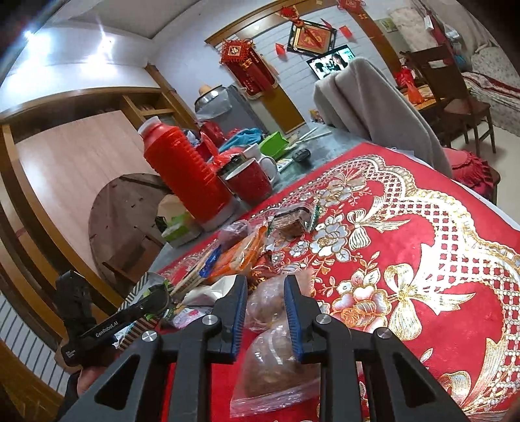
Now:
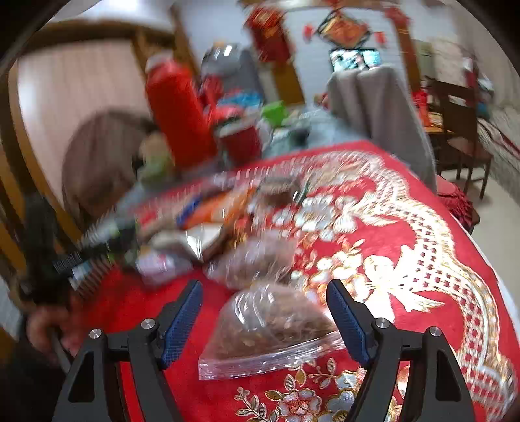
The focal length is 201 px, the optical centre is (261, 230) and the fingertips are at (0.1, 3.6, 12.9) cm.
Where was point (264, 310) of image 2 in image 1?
[280, 348]
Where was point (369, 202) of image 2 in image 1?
[379, 207]
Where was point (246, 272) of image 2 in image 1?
[263, 314]
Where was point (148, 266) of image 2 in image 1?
[182, 321]
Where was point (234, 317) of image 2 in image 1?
[255, 359]
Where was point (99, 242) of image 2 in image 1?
[133, 304]
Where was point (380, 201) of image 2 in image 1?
[391, 202]
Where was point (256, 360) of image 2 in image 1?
[281, 395]
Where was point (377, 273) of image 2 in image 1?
[399, 282]
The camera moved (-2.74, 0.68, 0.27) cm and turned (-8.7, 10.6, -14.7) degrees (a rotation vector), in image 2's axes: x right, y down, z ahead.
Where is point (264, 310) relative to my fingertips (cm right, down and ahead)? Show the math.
Match in image 1: (280, 348)
Lens distortion: large, but it has little effect on this depth
Without the rotation = (280, 348) rotated by (8.7, -10.6, 14.7) degrees = (218, 308)
Disparity in x = 218 - 264 = -46 px
Pixels from centre = 218 - 261 = -43 px
Depth = (focal length · move right - pixels from centre · move ahead) / disparity = (201 · (-2.74) - (-43) · 0.27) / (-46) = (-550.74 - (-11.61)) / (-46) = -539.13 / (-46) = 11.7 cm
Right of the camera ≈ 0.2 cm
Down from the camera ≈ 5.0 cm
Offset = (right, down, depth) - fingertips = (0.2, 5.0, 11.7) - (0.1, 3.6, 12.9) = (0.1, 1.4, -1.2) cm
Would closing now pinch that exact spot? yes
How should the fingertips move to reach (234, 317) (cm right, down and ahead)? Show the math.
Match in image 1: (255, 359)
Lens distortion: large, but it has little effect on this depth
Without the rotation = (255, 359) rotated by (8.7, -10.6, 14.7) degrees = (192, 313)
Disparity in x = 192 - 234 = -42 px
Pixels from centre = 192 - 261 = -69 px
Depth = (focal length · move right - pixels from centre · move ahead) / disparity = (201 · (-2.74) - (-69) · 0.27) / (-42) = (-550.74 - (-18.63)) / (-42) = -532.11 / (-42) = 12.7 cm
Right of the camera ≈ -1.8 cm
Down from the camera ≈ 5.9 cm
Offset = (right, down, depth) - fingertips = (-1.8, 5.9, 12.7) - (0.1, 3.6, 12.9) = (-1.9, 2.3, -0.2) cm
Would closing now pinch that exact spot? no
